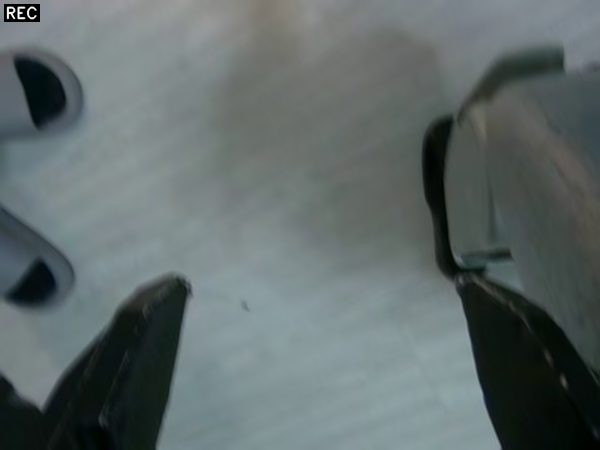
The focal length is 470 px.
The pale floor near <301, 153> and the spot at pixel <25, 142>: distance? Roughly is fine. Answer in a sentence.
They're about 329 millimeters apart.
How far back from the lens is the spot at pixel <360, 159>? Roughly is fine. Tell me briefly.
Somewhere near 519 millimeters.
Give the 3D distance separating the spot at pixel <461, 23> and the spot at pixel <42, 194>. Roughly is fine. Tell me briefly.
Straight line: 519 millimeters.
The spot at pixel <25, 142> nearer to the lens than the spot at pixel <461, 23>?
No.
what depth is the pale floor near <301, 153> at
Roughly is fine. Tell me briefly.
Maybe 521 millimeters.
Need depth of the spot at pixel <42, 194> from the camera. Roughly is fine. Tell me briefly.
Somewhere near 563 millimeters.
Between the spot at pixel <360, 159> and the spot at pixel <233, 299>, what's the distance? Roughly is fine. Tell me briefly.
About 236 millimeters, straight-line.
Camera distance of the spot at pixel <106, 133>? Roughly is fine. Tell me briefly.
Roughly 533 millimeters.
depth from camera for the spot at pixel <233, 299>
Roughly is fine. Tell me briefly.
585 millimeters.
